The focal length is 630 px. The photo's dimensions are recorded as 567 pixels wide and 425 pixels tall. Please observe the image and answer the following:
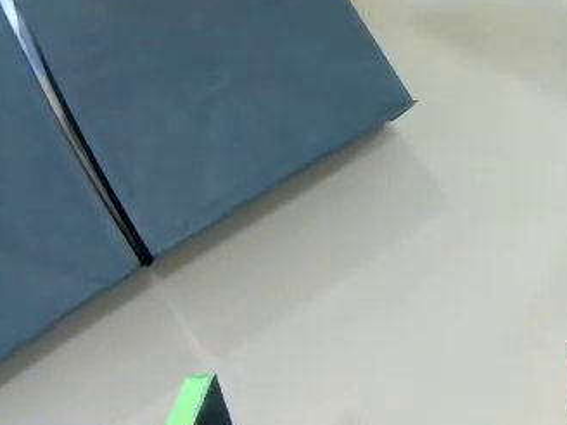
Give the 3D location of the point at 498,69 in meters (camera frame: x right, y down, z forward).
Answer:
(0.189, -0.128, 0.526)

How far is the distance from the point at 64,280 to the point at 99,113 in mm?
109

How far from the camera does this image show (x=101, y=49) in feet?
1.323

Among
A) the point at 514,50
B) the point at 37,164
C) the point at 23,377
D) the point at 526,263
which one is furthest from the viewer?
the point at 514,50

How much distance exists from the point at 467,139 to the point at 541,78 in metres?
0.105

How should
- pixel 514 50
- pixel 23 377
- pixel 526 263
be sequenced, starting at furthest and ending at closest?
pixel 514 50 → pixel 526 263 → pixel 23 377

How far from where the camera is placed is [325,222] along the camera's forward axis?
0.468 meters

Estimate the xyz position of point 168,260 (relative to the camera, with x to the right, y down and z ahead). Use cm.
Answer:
(-8.4, 3.4, 45.2)

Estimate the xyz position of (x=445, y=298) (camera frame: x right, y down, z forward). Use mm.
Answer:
(118, 64, 451)

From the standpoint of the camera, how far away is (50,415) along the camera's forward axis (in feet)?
1.337

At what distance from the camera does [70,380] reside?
0.418 meters

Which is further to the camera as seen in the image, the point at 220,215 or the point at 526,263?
the point at 526,263

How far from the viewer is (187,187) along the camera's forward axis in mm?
401

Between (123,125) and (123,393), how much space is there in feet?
0.593

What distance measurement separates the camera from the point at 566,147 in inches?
19.76

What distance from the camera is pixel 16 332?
0.368 metres

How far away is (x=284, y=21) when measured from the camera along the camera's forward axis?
43.1 centimetres

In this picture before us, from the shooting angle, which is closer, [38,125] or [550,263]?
[38,125]

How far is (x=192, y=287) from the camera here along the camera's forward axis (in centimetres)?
44.6

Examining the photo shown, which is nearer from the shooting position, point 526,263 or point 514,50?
point 526,263

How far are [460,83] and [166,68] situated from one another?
256mm

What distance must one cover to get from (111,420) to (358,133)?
26.3 centimetres

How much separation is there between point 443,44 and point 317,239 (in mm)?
218
